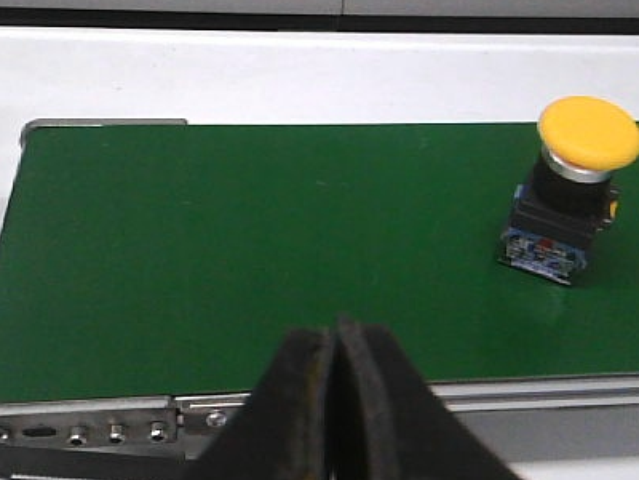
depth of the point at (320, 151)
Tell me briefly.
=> Seen from the camera, the point at (320, 151) lies at a depth of 0.384 metres.
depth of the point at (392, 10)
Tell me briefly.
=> Seen from the camera, the point at (392, 10) lies at a depth of 0.564 metres.
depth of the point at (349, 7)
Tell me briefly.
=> Seen from the camera, the point at (349, 7) lies at a depth of 0.560 metres.
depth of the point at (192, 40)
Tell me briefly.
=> Seen from the camera, the point at (192, 40) lies at a depth of 0.549 metres.
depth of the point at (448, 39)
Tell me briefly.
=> Seen from the camera, the point at (448, 39) lies at a depth of 0.568 metres.
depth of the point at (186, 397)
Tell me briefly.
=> Seen from the camera, the point at (186, 397) lies at a depth of 0.294 metres.
